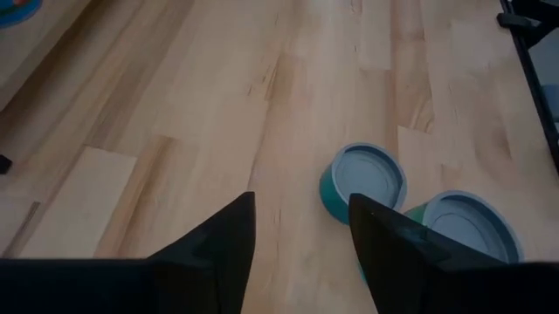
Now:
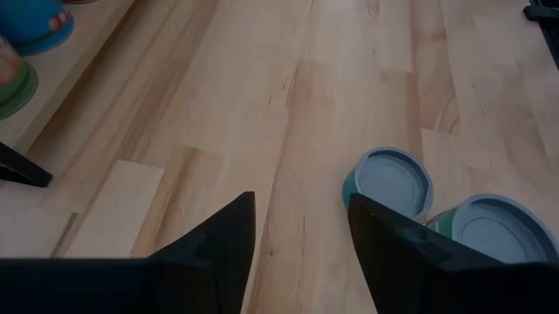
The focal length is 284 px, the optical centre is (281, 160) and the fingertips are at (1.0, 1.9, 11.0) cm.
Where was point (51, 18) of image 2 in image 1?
out of view
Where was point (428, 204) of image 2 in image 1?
[401, 199]
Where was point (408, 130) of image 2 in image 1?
[385, 127]
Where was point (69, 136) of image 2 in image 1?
[32, 120]
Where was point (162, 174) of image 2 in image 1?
[134, 164]
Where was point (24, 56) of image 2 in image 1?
out of view
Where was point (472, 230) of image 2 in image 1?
[441, 225]
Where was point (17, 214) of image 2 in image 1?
out of view
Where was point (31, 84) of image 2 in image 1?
out of view
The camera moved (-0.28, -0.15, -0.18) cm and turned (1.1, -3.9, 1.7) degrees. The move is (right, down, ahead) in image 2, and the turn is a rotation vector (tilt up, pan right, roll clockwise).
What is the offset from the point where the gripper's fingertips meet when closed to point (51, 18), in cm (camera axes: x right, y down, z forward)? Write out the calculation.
Match in image 1: out of view, so can't triangulate
Depth ≈ 22.2 cm
Right of the camera ≈ -18.3 cm
Down from the camera ≈ -11.2 cm
Offset = (right, down, depth) - fingertips = (-18.3, -11.2, 22.2) - (1.0, 1.9, 11.0) = (-19.3, -13.1, 11.2) cm
Is that point where the fingertips would close? no
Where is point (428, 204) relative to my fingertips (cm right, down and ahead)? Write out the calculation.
Match in image 1: (401, 199)
Lens distortion: small
With the camera's turn undone = (401, 199) rotated by (-1.1, 3.9, -1.7) degrees = (426, 202)
Parallax in x = 426 - 428 = -2 px, too small to triangulate
Depth ≈ 22.3 cm
Right of the camera = (x - centre x) · depth / focal length = (428 - 281) · 22.3 / 284 = 11.5 cm
Down from the camera = (y - centre y) · depth / focal length = (204 - 160) · 22.3 / 284 = 3.5 cm
Offset = (right, down, depth) - fingertips = (11.5, 3.5, 22.3) - (1.0, 1.9, 11.0) = (10.5, 1.6, 11.3) cm
Is that point where the fingertips would close? no
